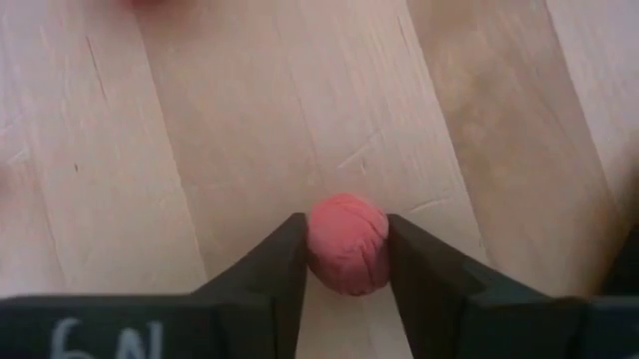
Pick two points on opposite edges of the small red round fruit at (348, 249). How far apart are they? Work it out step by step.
Real size ≈ 3.0 cm
Edges: (347, 193), (349, 294)
Size in the image = √((349 − 347)² + (294 − 193)²) = 101 px
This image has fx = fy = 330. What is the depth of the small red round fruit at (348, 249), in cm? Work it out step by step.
Depth = focal length × real size ÷ size in the image = 330 × 3.0 ÷ 101 = 9.8 cm
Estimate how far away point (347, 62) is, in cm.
11.1
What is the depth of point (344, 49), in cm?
11.1
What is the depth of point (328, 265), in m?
0.093
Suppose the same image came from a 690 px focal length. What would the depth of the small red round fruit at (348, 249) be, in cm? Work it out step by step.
Depth = focal length × real size ÷ size in the image = 690 × 3.0 ÷ 101 = 20.5 cm
